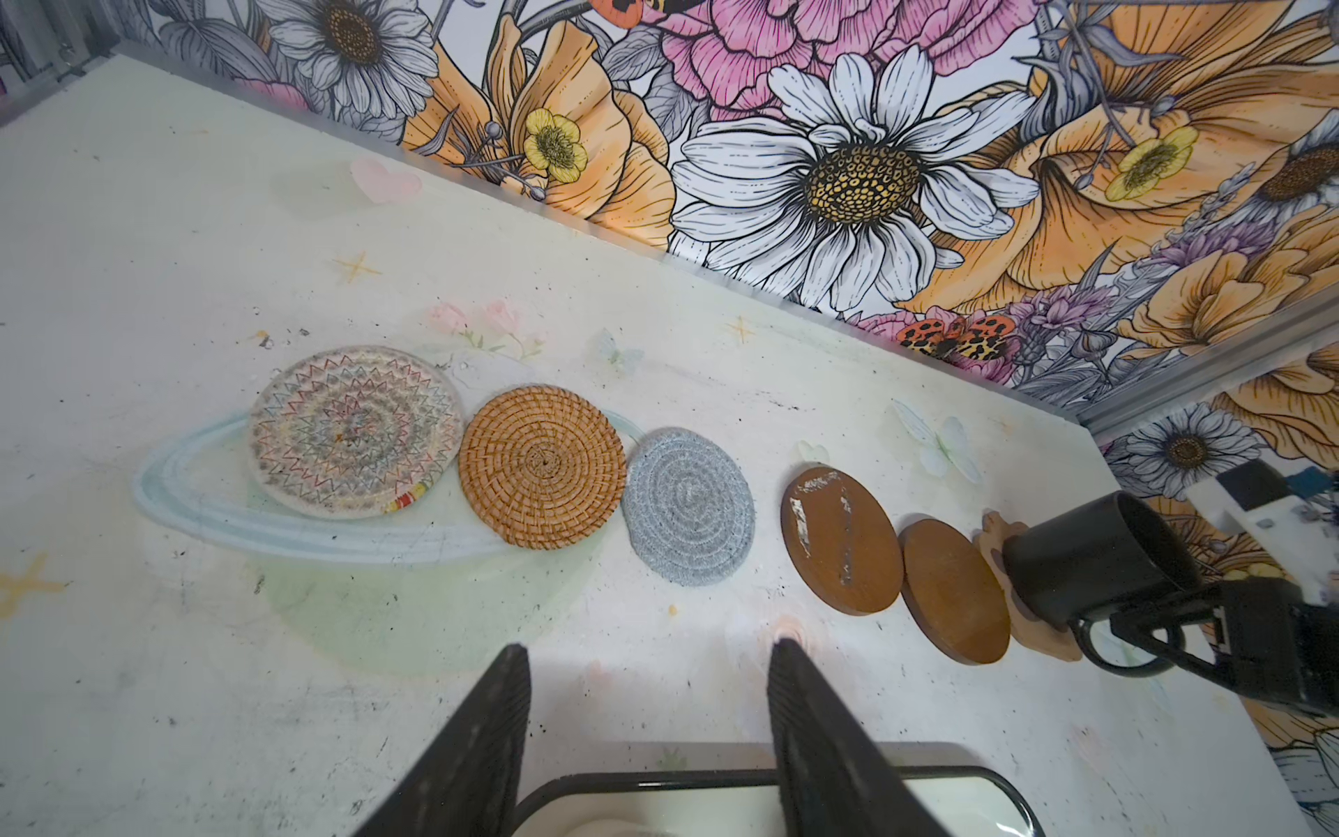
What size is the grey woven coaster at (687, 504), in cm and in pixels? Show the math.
True span: about 10.8 cm
Edges: (675, 582), (702, 436)
Apparent span = sqrt((702 - 675)^2 + (582 - 436)^2) = 148 px
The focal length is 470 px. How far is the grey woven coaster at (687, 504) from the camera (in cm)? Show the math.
Distance from the camera = focal length * true span / apparent span = 470 * 10.8 / 148 = 34.3 cm
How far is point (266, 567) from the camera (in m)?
0.229
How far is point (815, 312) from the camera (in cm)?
57.1
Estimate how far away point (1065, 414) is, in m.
0.711
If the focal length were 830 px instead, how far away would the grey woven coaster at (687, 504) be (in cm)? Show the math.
Distance from the camera = focal length * true span / apparent span = 830 * 10.8 / 148 = 60.6 cm
